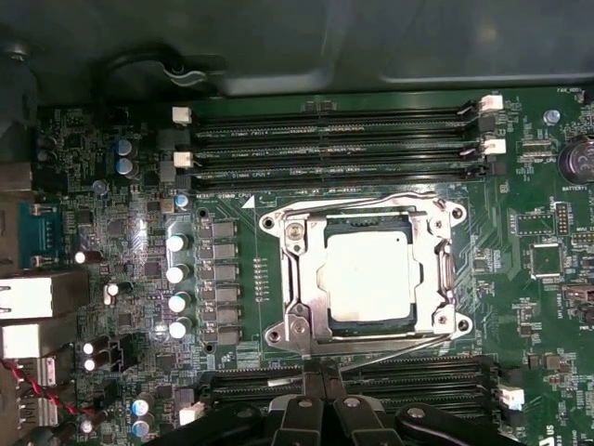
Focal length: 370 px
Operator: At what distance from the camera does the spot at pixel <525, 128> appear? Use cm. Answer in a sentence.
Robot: In this image, the depth of the spot at pixel <525, 128> is roughly 18.5 cm.
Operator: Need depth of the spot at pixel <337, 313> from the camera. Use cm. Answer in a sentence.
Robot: The scene depth at the spot at pixel <337, 313> is 17.5 cm.
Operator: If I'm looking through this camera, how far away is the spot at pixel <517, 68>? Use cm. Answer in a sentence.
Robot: The spot at pixel <517, 68> lies at roughly 16.9 cm from the camera.
